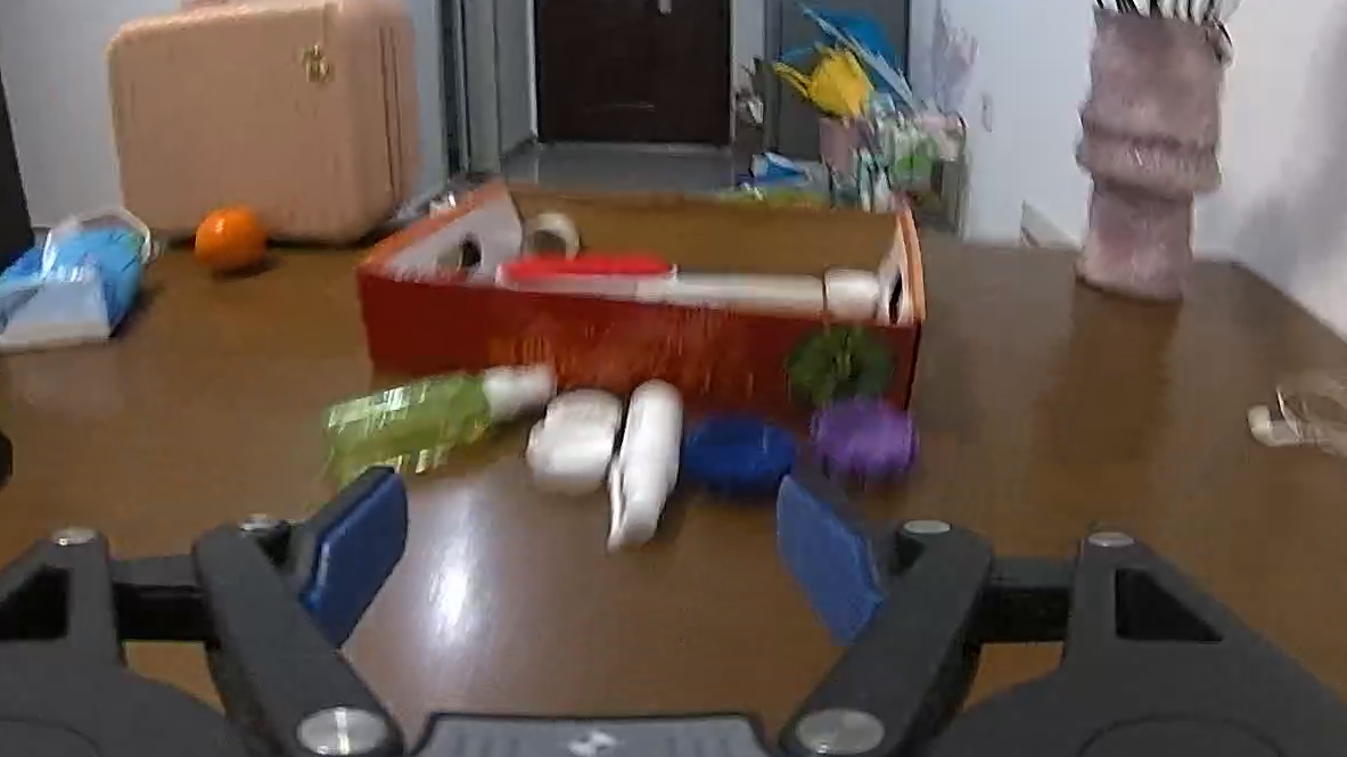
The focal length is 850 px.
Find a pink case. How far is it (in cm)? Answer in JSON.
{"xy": [262, 106], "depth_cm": 72.9}
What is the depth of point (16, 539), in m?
0.339
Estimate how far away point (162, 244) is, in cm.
80.7
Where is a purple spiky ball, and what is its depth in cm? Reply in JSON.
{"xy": [867, 437], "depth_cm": 39.5}
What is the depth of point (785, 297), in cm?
59.3
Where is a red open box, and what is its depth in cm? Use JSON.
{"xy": [593, 346], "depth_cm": 46.6}
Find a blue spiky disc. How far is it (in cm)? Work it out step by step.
Pixel: (740, 450)
Opposite edges: (681, 452), (795, 463)
Size in pixels = √((795 − 681)² + (463 − 452)²) = 115 px
Real size ≈ 5.3 cm
Depth = focal length × real size / size in pixels = 850 × 5.3 / 115 = 39.2 cm
